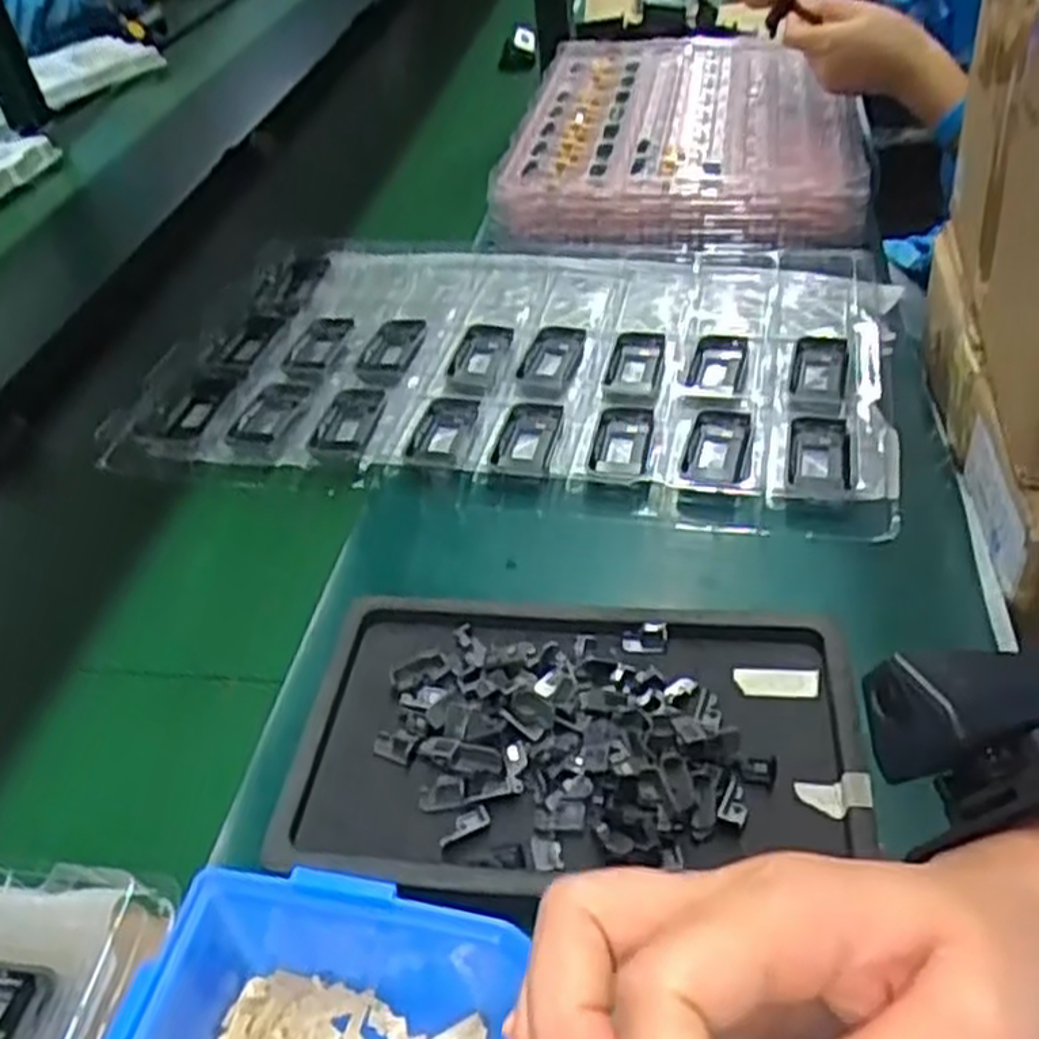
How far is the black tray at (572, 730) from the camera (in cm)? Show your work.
Endpoints: (297, 749), (871, 780)
True size ≈ 25.7 cm
Size in the image = sqrt((871 - 297)^2 + (780 - 749)^2) = 575 px
Focal length ≈ 960 px
Depth = focal length * true size / size in the image = 960 * 25.7 / 575 = 42.9 cm
